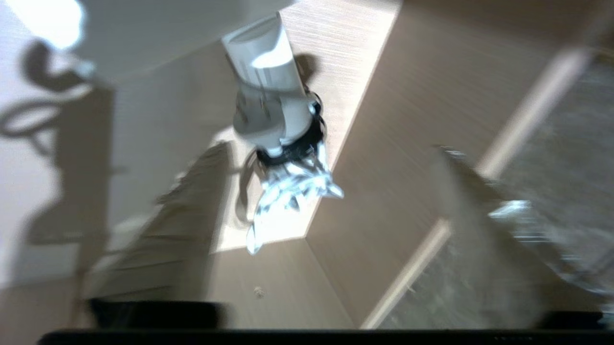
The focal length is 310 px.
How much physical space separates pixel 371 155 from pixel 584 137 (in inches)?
6.28

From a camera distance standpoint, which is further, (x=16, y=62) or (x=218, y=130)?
(x=218, y=130)

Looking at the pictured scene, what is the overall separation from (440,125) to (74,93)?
9.74 inches

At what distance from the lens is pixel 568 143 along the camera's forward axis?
0.240 meters

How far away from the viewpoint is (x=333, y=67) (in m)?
0.266

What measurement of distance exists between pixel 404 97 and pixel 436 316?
0.251 m

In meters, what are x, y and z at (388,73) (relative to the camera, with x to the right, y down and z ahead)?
(0.068, -0.085, 0.266)

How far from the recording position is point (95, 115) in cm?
20.6

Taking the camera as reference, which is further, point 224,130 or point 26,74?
point 224,130

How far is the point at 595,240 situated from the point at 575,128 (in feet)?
0.279

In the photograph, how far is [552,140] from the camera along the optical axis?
0.248 m

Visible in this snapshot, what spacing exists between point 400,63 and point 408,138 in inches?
2.49

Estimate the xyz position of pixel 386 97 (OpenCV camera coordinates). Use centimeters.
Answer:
(6.7, -6.4, 26.8)

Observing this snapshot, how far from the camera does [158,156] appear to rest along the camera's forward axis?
0.246m

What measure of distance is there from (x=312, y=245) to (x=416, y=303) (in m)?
0.143

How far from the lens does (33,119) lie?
0.192 metres

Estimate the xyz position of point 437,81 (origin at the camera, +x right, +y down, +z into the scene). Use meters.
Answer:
(0.094, -0.067, 0.228)

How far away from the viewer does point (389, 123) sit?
0.266m

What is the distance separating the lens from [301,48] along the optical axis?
0.246 meters

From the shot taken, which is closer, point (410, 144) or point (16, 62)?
point (16, 62)

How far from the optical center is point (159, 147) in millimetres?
242
